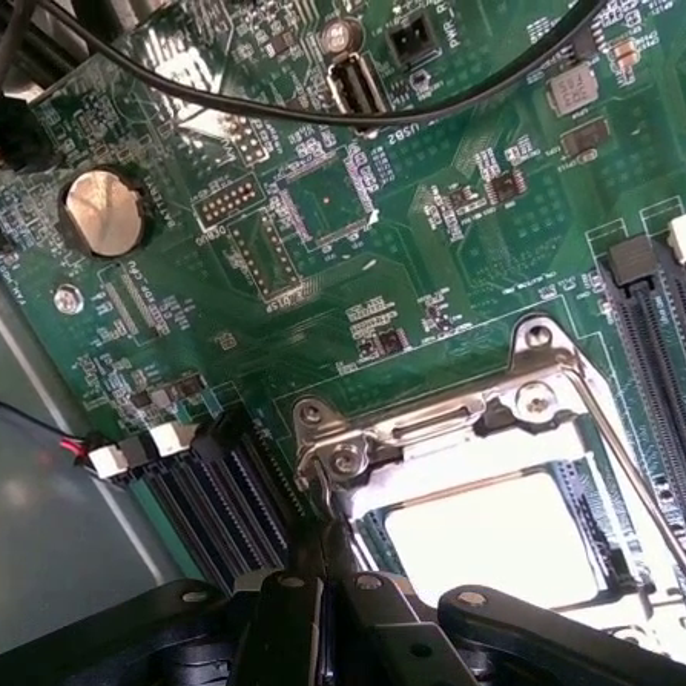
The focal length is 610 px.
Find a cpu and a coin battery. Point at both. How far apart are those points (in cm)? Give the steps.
Cpu: at (498, 536), depth ≈ 14.6 cm
Coin battery: at (106, 211), depth ≈ 14.3 cm
Offset across the image ≈ 12.2 cm
Depth offset = 14.6 − 14.3 = 0.3 cm
Total distance = √(offset across the image² + depth offset²) = √(12.2² + 0.3²) = 12.2 cm
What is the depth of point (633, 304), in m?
0.112
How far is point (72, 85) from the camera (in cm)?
13.9
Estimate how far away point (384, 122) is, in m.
0.105
